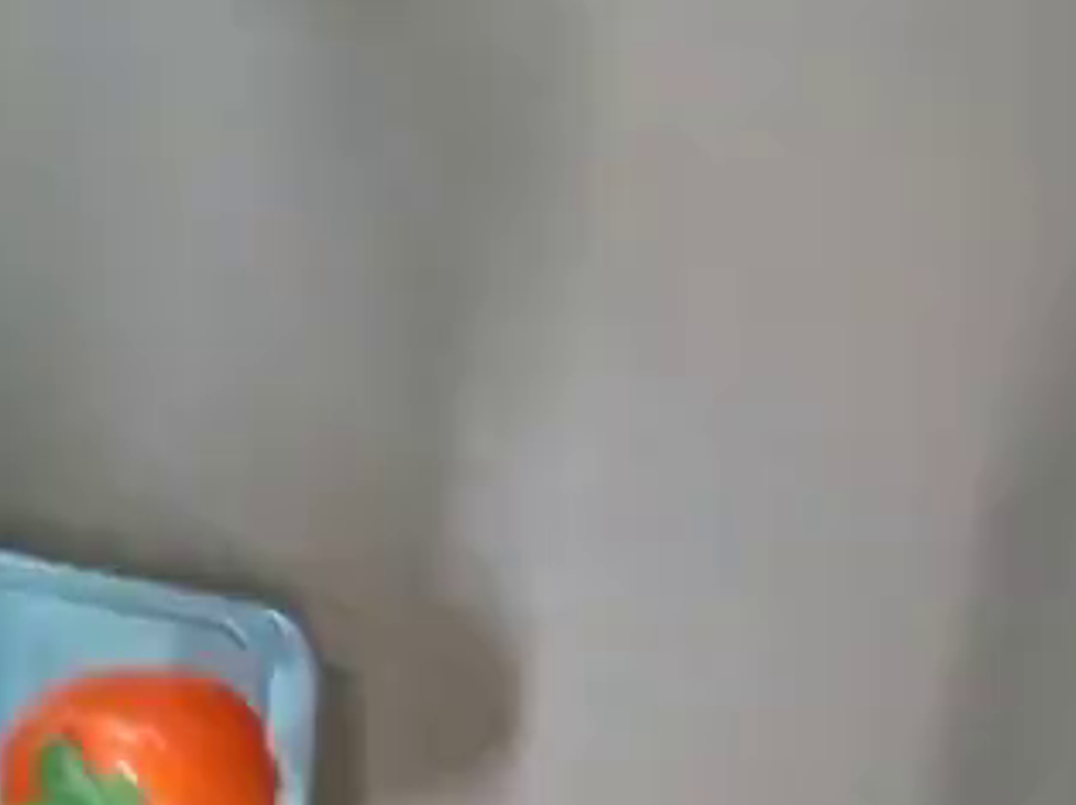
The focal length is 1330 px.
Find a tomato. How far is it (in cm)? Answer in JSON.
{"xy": [142, 782], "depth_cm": 37.8}
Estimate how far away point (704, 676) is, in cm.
42.3
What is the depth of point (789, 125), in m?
0.396
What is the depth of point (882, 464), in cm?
39.7
